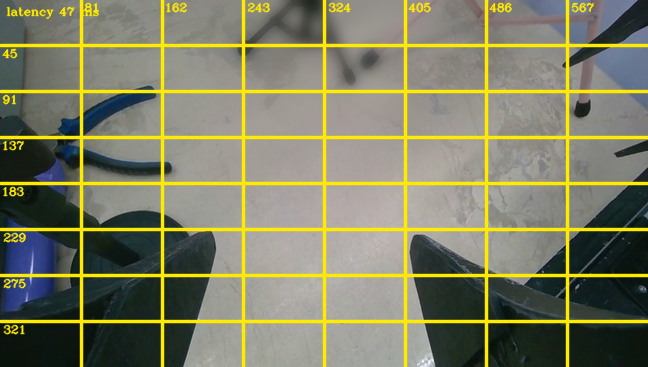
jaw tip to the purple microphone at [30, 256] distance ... 29.3 cm
